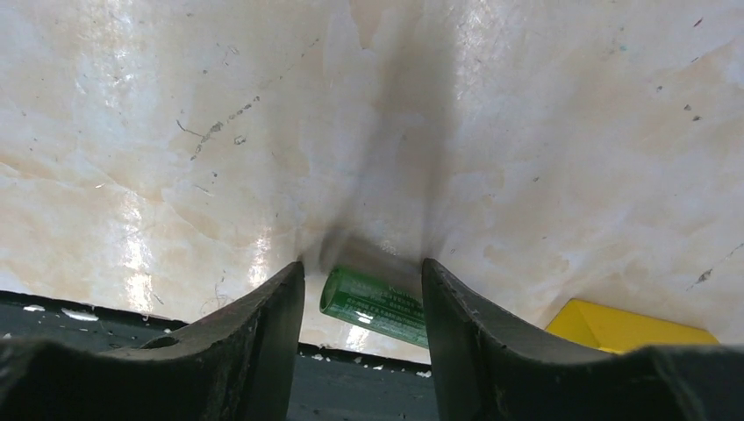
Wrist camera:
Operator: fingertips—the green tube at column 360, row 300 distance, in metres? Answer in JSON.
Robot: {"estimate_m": 0.014}
